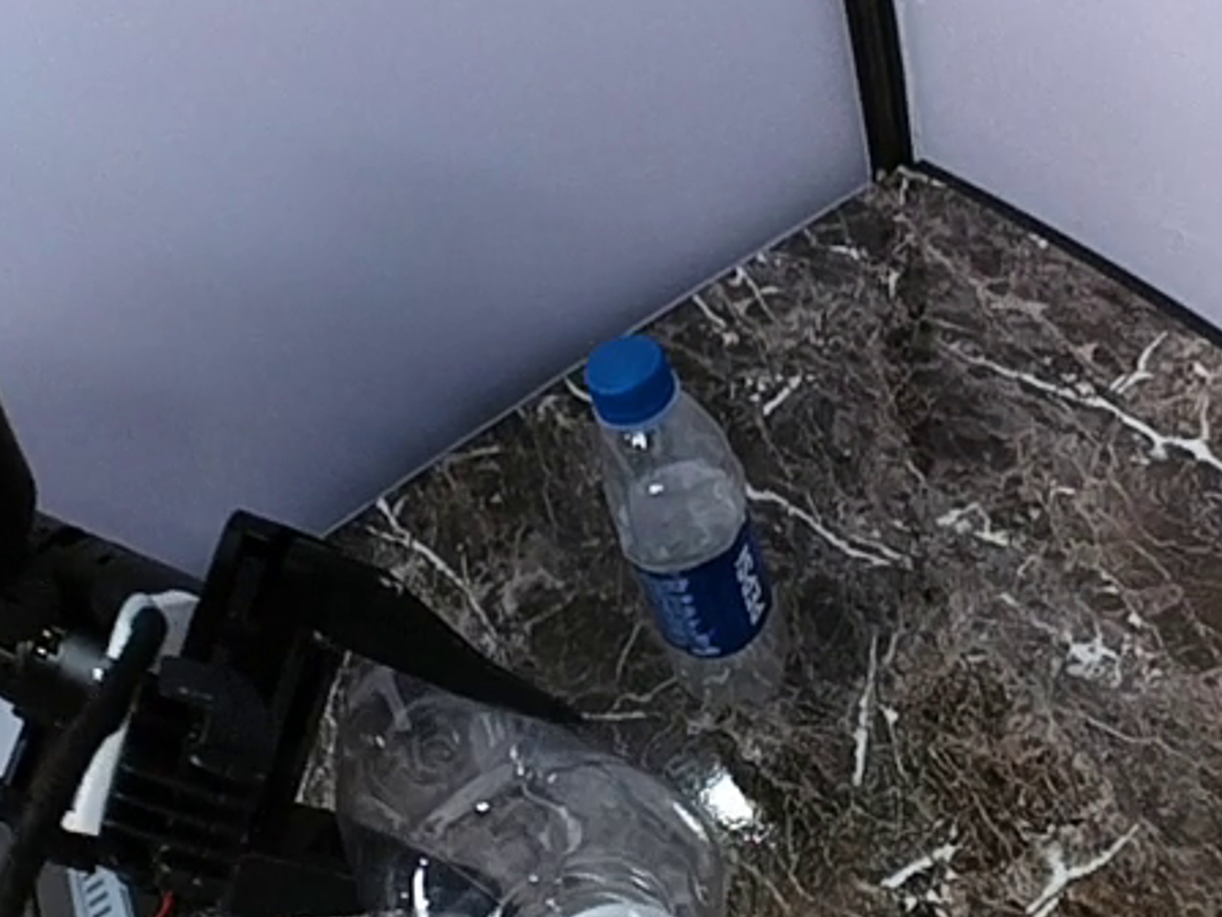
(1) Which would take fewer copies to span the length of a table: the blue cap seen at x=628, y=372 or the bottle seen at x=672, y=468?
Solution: the bottle
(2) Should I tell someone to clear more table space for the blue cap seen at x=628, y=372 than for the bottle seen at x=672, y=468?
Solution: no
